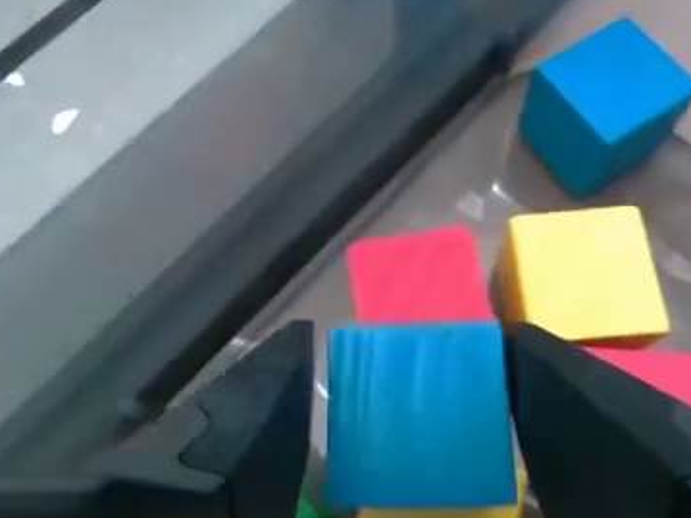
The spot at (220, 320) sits 16.1 centimeters from the camera.
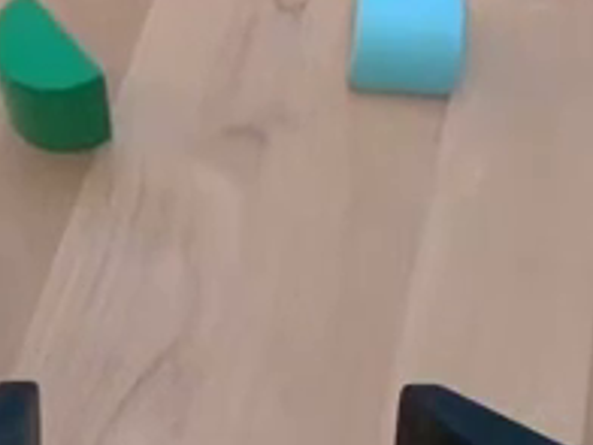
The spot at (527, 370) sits 25.7 centimeters from the camera.
